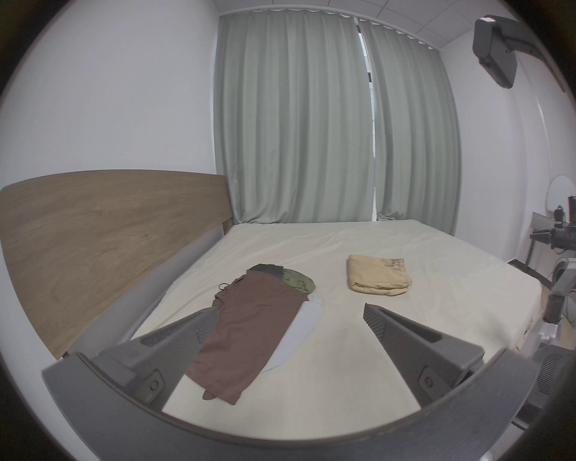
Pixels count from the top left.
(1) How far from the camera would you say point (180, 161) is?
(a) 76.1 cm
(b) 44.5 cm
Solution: a
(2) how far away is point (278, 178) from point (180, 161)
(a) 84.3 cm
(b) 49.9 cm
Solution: a
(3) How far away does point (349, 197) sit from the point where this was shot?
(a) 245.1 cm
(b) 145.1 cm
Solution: b
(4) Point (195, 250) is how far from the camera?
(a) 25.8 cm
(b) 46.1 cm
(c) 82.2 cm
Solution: c
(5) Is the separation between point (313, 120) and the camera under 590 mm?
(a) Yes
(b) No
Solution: b
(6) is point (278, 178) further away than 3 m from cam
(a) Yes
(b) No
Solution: b
